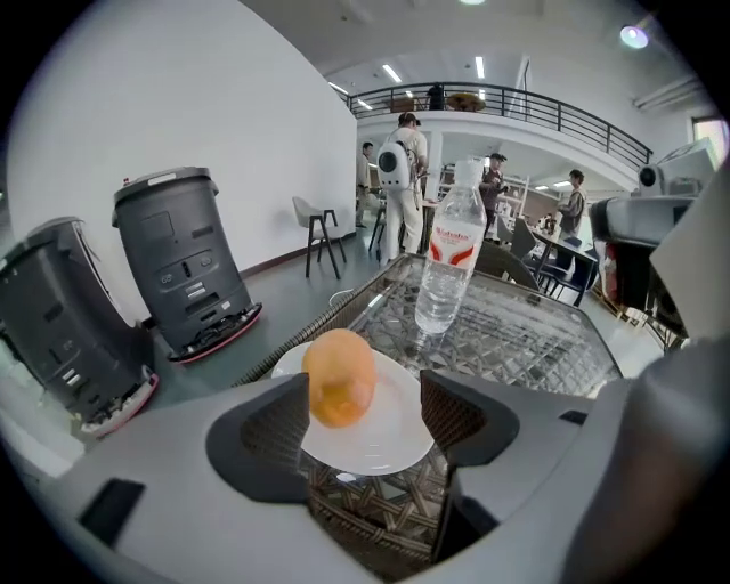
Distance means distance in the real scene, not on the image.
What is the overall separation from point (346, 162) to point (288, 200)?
121.1cm

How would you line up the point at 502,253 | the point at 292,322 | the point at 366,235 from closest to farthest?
the point at 502,253
the point at 292,322
the point at 366,235

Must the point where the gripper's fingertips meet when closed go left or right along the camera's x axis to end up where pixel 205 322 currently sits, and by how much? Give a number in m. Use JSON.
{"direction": "left", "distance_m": 0.936}

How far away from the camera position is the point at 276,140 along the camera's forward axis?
135.5 centimetres

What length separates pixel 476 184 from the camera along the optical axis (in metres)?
0.15

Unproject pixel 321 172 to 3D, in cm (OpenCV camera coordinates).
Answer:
(-59.3, -157.7, 200.5)

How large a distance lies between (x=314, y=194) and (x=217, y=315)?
1878mm

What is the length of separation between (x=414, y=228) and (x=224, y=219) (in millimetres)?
1941

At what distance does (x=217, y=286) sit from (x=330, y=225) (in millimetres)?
1591

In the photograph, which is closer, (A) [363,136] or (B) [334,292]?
(B) [334,292]

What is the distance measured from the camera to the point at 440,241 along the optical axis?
0.611ft

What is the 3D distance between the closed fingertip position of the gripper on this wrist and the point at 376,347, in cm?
14.4

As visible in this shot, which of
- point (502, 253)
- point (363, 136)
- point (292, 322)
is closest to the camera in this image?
point (502, 253)

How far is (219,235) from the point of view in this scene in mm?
768

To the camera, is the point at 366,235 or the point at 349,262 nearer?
the point at 349,262

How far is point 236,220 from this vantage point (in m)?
1.39

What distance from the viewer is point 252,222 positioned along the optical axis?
1.54 metres

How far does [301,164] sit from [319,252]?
111.3 centimetres

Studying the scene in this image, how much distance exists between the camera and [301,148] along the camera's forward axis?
1633 millimetres

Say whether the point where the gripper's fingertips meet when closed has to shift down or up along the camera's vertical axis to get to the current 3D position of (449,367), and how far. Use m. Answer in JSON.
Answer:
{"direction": "down", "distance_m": 0.053}

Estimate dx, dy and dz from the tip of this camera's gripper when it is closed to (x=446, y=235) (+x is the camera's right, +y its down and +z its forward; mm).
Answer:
(83, -115, 69)

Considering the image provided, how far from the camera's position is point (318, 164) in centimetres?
192.4

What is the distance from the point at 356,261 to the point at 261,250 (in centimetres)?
111.1

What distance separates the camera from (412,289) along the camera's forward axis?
38.2cm

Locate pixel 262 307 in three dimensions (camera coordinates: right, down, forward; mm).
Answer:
(-827, 136, 1268)

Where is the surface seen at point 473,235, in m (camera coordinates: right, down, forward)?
(0.119, -0.061, 0.167)
